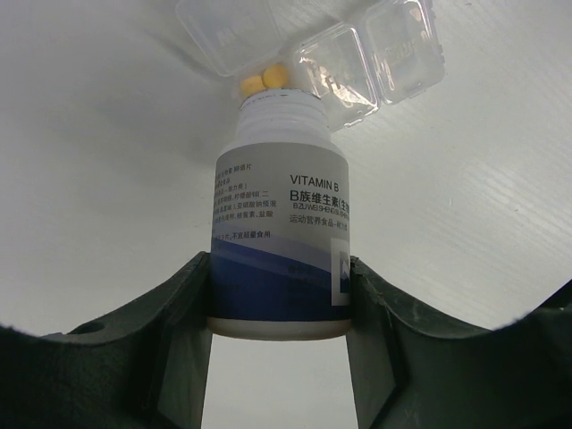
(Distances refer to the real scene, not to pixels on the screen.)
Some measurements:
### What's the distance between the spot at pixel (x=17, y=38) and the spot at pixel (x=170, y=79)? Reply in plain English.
As the crow flies, the spot at pixel (x=17, y=38) to the spot at pixel (x=170, y=79) is 6.4 centimeters.

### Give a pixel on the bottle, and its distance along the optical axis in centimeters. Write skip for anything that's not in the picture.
(x=281, y=223), 10.5 centimeters

